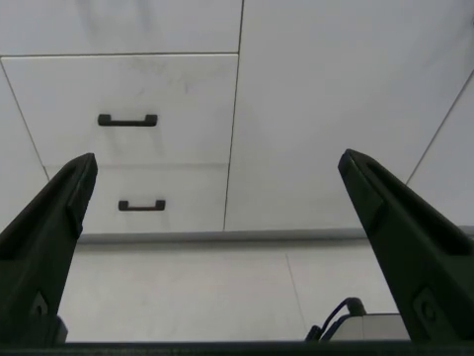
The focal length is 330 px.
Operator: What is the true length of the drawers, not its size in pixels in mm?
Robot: 361 mm.
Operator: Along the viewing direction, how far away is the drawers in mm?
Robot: 559 mm.
